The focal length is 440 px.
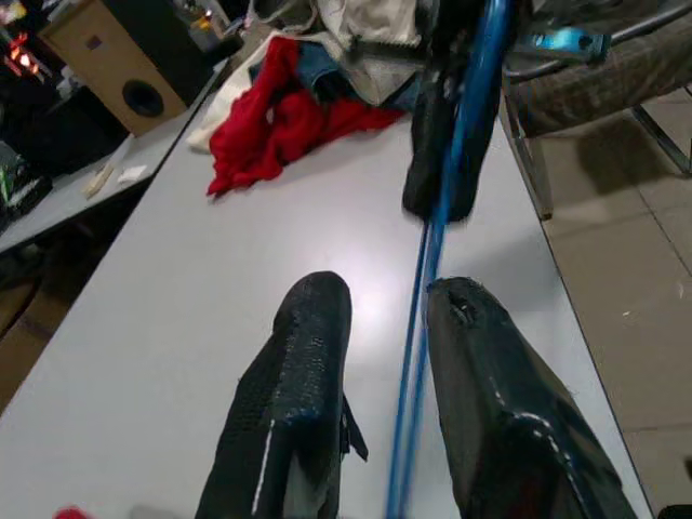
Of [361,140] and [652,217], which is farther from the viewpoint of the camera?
[652,217]

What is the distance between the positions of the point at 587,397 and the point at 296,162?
500 mm

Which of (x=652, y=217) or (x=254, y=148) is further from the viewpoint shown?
(x=652, y=217)

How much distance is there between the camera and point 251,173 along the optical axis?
2.171 feet

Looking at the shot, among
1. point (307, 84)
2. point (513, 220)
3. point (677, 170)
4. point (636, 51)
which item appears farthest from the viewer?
point (677, 170)

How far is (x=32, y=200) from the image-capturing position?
121.9 cm

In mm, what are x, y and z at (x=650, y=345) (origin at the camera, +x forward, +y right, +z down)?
(866, 598, 170)

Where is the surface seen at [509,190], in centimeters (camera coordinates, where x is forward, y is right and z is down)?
(40.3, 14.7, -6.4)

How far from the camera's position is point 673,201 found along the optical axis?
3.410ft

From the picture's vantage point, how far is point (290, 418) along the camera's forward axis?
0.189 feet

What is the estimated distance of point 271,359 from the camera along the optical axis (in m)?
0.067

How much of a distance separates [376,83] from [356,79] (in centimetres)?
2.8

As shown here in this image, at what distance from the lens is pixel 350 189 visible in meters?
0.530

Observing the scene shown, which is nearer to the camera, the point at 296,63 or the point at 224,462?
the point at 224,462

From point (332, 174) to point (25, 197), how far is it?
1.088m

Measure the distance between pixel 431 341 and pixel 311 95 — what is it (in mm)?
562

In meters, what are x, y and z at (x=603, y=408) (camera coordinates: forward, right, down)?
(0.252, 0.147, 0.086)

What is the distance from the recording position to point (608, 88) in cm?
88.1

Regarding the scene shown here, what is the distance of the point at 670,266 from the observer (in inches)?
37.09

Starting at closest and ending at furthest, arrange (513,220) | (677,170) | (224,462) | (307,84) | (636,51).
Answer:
1. (224,462)
2. (513,220)
3. (307,84)
4. (636,51)
5. (677,170)

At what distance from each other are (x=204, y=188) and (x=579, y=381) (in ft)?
2.069

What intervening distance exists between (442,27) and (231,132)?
0.502m

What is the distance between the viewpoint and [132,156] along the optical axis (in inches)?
41.07
